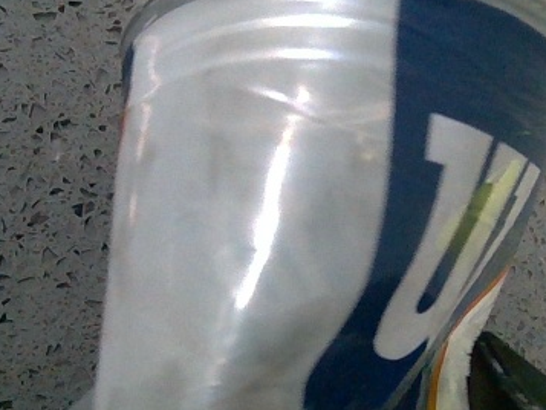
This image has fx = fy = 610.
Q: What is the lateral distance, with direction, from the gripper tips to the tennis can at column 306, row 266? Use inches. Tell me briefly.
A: Roughly 0.1 inches to the left for the tennis can at column 306, row 266.
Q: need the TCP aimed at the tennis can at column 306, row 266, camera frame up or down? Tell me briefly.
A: Up, toward the tennis can at column 306, row 266.
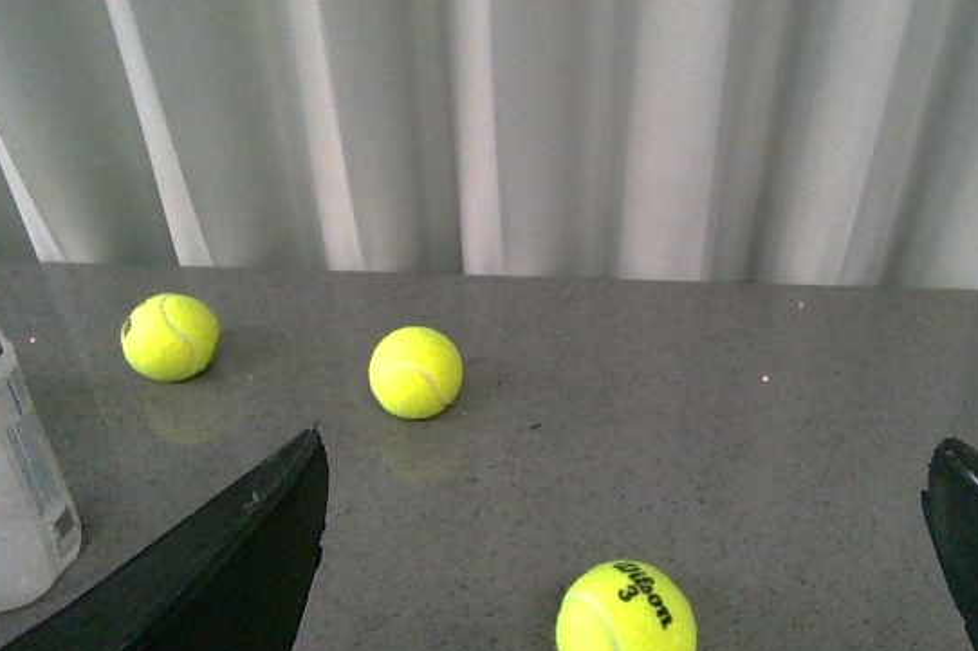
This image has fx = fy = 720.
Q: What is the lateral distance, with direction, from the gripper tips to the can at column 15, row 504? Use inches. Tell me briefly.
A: Roughly 11.4 inches to the left for the can at column 15, row 504.
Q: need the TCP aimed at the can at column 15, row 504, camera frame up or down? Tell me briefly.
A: Down, toward the can at column 15, row 504.
